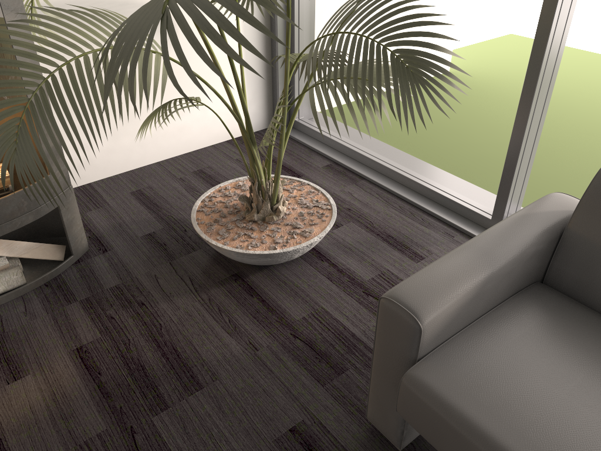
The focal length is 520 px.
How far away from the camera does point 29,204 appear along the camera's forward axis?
1942mm

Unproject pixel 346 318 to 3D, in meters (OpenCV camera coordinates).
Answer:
(0.17, 0.42, 1.95)

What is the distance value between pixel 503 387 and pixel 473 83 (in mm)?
3413

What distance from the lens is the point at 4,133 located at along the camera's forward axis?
1.43 m

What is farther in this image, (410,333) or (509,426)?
(410,333)

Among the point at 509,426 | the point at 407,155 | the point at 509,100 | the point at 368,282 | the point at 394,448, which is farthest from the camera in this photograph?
the point at 509,100

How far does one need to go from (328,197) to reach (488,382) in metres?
1.26

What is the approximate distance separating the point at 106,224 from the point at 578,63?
4.24m

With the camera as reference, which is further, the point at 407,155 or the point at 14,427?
the point at 407,155

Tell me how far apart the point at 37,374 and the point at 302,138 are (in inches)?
79.1

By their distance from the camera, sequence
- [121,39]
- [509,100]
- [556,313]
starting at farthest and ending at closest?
[509,100] > [556,313] > [121,39]

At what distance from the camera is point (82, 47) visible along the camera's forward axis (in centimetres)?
249

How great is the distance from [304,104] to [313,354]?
6.55 ft

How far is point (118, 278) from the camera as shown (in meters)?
2.14

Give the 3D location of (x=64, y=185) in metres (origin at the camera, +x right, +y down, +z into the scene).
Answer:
(-0.95, -0.08, 2.09)

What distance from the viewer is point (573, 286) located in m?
1.51

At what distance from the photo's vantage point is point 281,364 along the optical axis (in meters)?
1.76

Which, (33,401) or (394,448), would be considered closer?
(394,448)

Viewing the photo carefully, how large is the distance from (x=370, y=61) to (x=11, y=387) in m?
1.52

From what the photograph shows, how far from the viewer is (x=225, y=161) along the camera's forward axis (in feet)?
9.91

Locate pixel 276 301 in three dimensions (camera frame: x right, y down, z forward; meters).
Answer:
(-0.09, 0.37, 2.03)

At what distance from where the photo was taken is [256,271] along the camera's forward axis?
2180 mm

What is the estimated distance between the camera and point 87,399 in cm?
164
